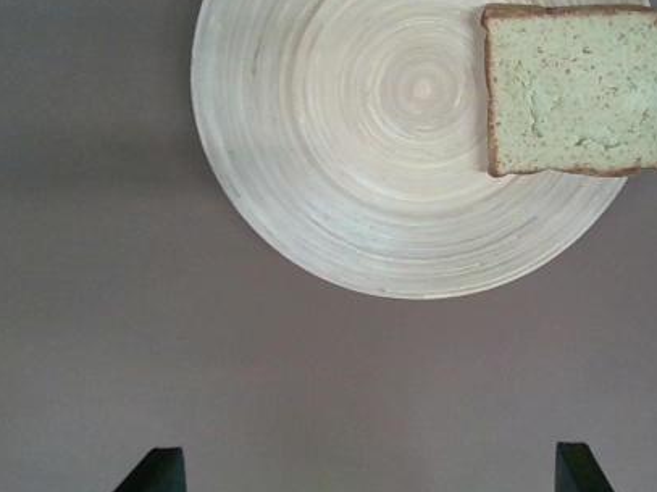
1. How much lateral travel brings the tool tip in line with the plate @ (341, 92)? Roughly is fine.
40 mm to the left.
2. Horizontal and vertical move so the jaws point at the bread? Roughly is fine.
130 mm to the right, 124 mm up.
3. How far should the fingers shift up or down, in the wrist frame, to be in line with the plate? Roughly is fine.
126 mm up.
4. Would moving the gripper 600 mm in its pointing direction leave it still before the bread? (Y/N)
N.
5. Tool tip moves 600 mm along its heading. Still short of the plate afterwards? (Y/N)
N.
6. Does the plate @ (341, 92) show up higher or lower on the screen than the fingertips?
Higher.
